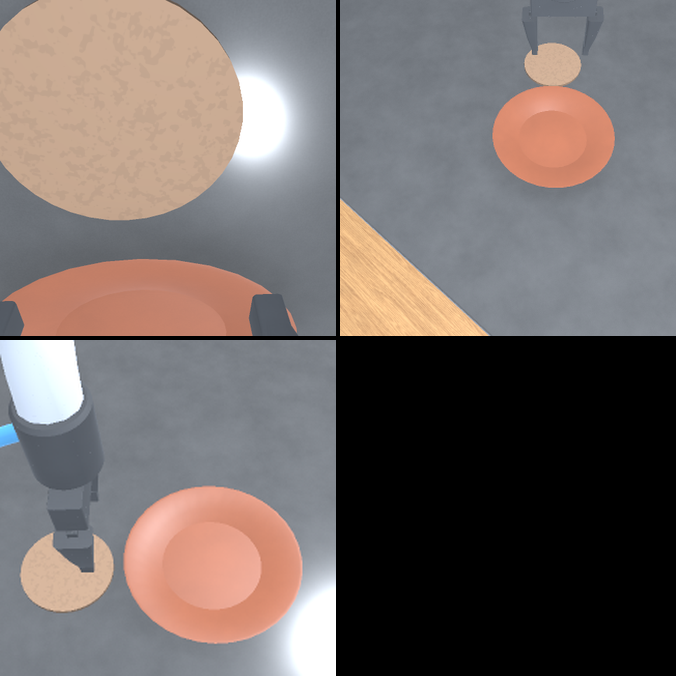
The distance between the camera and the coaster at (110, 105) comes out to 133 millimetres.
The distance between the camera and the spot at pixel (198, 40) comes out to 121 millimetres.
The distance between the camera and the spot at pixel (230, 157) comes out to 148 millimetres.
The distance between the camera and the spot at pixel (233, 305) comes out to 196 millimetres.
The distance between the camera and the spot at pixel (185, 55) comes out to 124 millimetres.
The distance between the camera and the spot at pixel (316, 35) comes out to 125 millimetres.
